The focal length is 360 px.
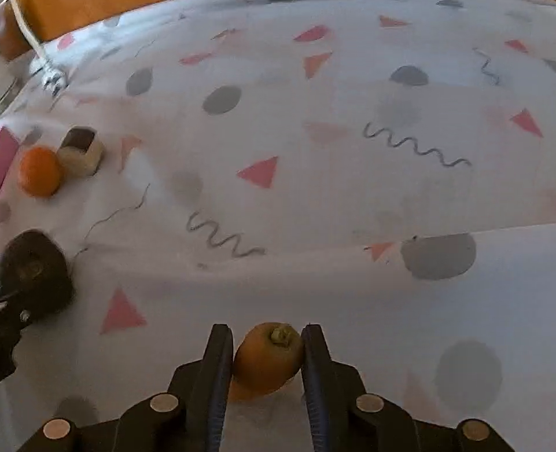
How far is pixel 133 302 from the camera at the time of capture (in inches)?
6.58

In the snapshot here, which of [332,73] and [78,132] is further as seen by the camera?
[332,73]

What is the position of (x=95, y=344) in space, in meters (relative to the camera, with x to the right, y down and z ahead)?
(-0.092, 0.059, 0.156)

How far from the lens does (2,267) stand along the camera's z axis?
153mm

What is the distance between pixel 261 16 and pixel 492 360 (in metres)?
0.360

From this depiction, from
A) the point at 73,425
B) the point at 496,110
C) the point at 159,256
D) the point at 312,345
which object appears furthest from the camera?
the point at 496,110

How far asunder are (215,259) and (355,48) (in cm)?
20.7

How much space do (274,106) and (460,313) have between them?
0.179m

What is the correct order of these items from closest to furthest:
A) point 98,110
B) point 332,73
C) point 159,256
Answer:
point 159,256, point 332,73, point 98,110

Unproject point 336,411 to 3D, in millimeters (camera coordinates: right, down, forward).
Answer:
(14, 43, 75)

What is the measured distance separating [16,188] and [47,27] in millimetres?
354

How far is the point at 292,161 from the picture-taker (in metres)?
0.206

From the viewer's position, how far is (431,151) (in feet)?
0.628

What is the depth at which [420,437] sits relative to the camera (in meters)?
0.068

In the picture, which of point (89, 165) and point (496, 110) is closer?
point (496, 110)

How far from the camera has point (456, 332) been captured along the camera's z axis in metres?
0.131

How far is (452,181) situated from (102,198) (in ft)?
0.707

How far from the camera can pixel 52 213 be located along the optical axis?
21.8 cm

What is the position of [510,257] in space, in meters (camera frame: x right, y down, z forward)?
(0.112, 0.014, 0.145)

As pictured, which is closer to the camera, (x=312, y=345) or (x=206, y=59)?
(x=312, y=345)

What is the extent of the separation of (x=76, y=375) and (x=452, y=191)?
0.708 feet

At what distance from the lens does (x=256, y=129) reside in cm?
22.9

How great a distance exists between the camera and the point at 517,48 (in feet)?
0.766
